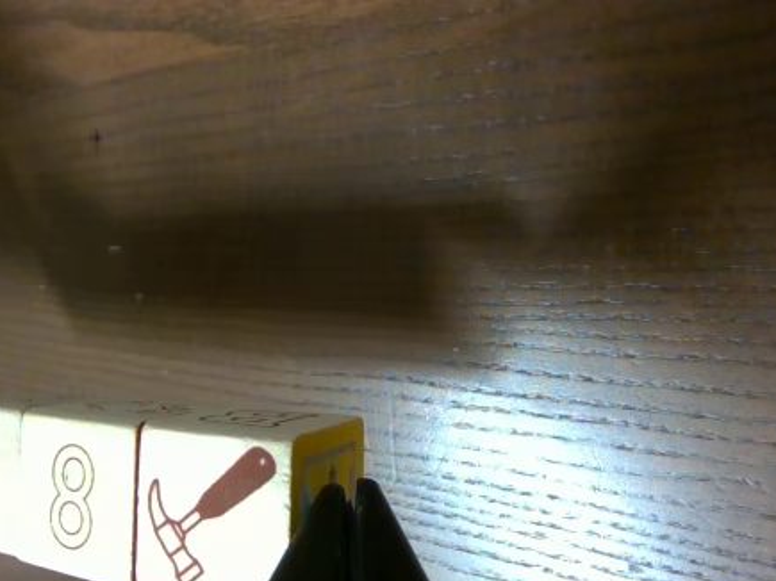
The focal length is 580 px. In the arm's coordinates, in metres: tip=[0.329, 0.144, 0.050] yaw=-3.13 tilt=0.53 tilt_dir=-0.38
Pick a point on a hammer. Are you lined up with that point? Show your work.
Hammer: at (250, 473)
Going straight down, the gripper lands at: (446, 408)
Offset right in the image ≈ -0.013 m
Offset up in the image ≈ 0.009 m (as if seen from straight overhead; perspective puts the point's pixel below the landing spot)
Image right, in the arm's axes = (cos(yaw), sin(yaw)) = (cos(-3.13), sin(-3.13)) = (-1.000, -0.012)
Image up, in the arm's axes = (-sin(yaw), cos(yaw)) = (0.012, -1.000)
Move = offset right × image right + offset up × image up = -0.013 × (-1.000, -0.012) + 0.009 × (0.012, -1.000) = (0.013, -0.009) m
New position = tip + move = (0.329, 0.144) + (0.013, -0.009) = (0.342, 0.135) m
Distance to move = √(0.013² + (-0.009)²) = 0.016 m
Lined up (within 0.02 m)? 0.016 < 0.02, so yes
